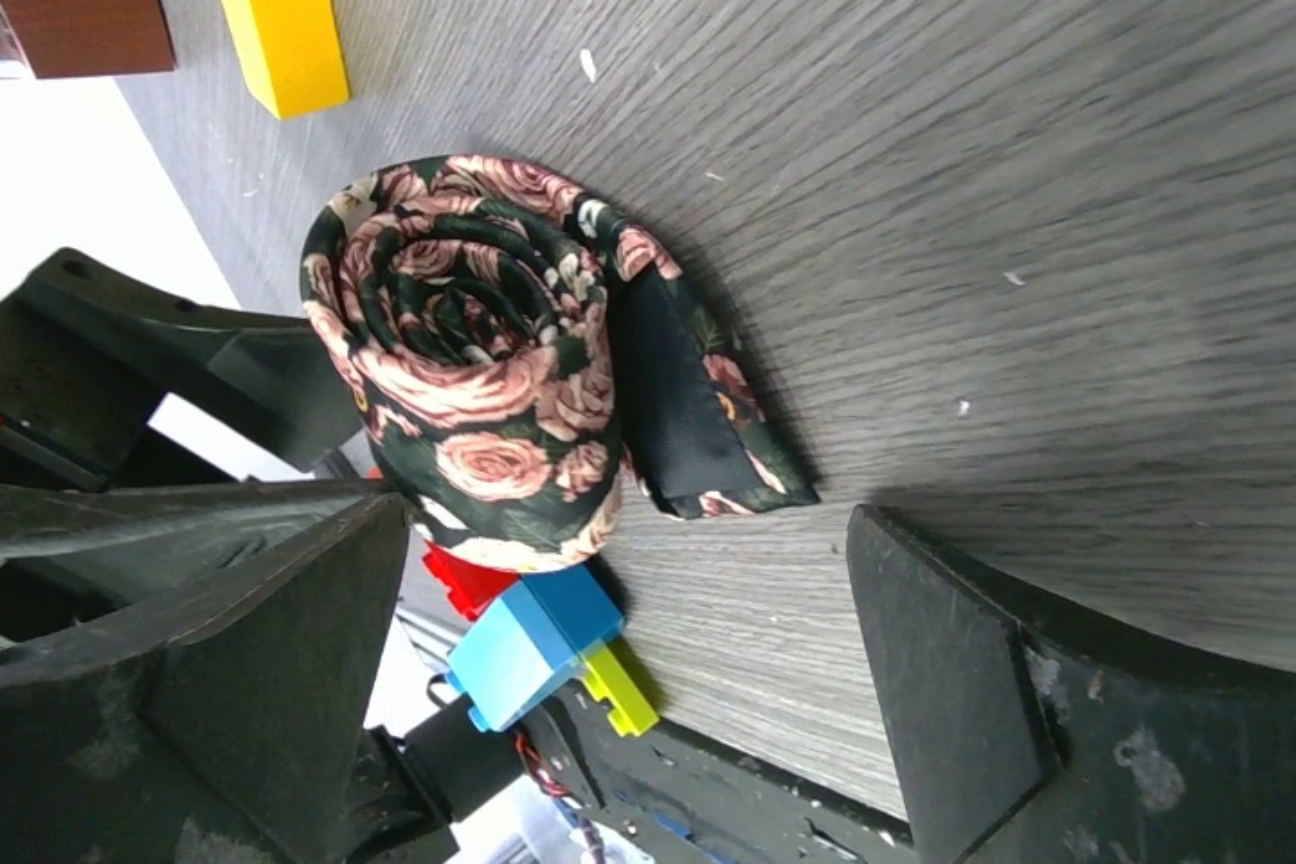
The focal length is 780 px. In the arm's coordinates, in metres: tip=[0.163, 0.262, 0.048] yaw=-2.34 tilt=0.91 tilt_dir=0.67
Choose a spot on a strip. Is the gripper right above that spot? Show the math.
Strip: at (503, 306)
Going straight down, the gripper lands at: (732, 455)
Gap right in the image: about -0.055 m
Gap up in the image: about 0.015 m
Image right, in the arm's axes = (cos(yaw), sin(yaw)) = (cos(-2.34), sin(-2.34)) = (-0.696, -0.718)
Image up, in the arm's axes = (-sin(yaw), cos(yaw)) = (0.718, -0.696)
Move = gap right * image right + gap up * image up = -0.055 * (-0.696, -0.718) + 0.015 * (0.718, -0.696) = (0.049, 0.029) m
Target = tip + move = (0.163, 0.262) + (0.049, 0.029) = (0.212, 0.291) m
Length of the move = sqrt(0.049^2 + 0.029^2) = 0.057 m
Lined up (within 0.02 m)? 0.057 >= 0.02, so no
